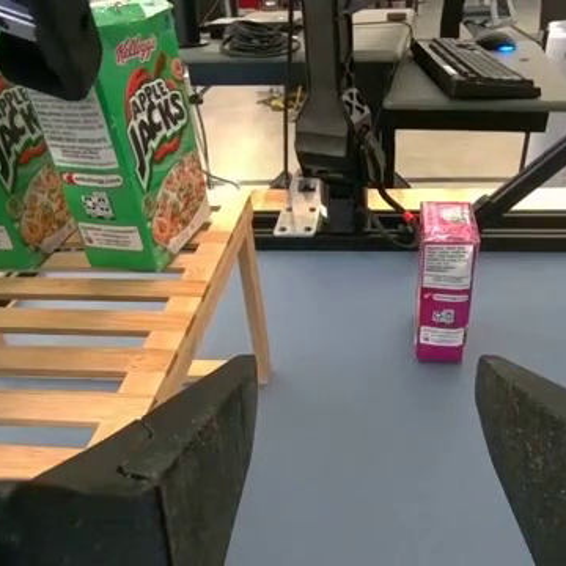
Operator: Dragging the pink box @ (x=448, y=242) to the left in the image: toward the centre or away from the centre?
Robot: Toward the centre
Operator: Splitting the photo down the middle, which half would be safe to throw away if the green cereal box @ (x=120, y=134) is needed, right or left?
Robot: Right
